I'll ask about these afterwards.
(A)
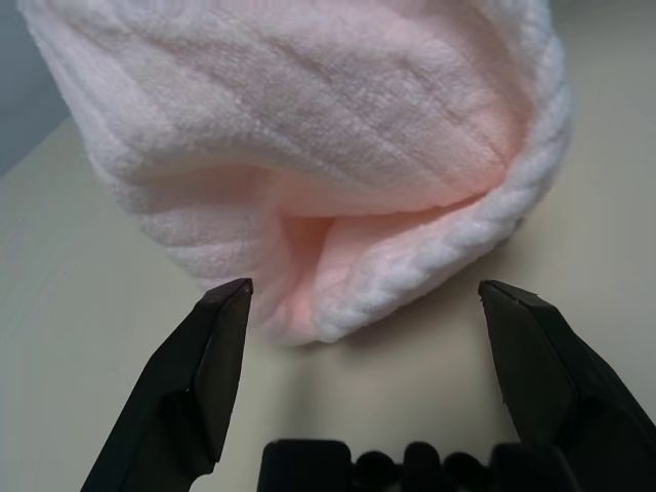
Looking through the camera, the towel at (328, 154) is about 10.5cm away.
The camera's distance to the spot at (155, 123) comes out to 9.7cm.
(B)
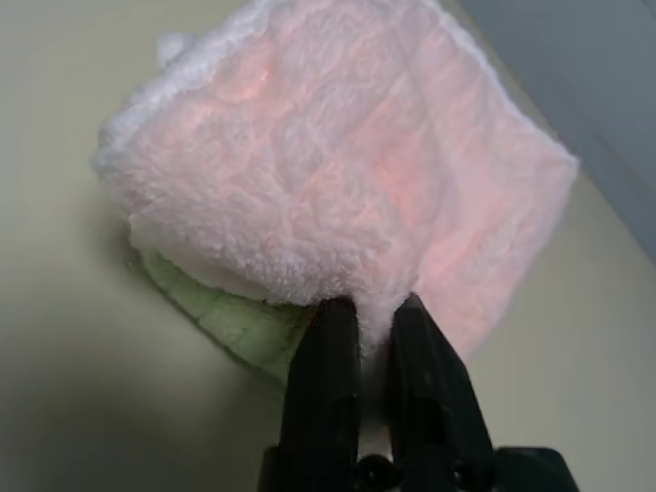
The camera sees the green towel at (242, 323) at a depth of 12.2cm.
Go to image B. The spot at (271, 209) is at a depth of 8.8cm.
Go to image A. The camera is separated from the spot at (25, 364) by 28.9cm.
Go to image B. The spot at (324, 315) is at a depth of 9.1cm.
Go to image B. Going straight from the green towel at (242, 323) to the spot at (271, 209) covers 4.8cm.
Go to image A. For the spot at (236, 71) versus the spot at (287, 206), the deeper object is the spot at (287, 206).
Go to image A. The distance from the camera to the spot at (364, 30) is 9.0cm.
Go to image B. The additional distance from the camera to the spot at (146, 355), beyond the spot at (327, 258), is 4.3cm.
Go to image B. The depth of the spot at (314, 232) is 9.0cm.
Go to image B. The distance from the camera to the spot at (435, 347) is 8.2cm.
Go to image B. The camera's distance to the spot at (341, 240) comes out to 9.0cm.
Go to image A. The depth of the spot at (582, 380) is 7.3cm.
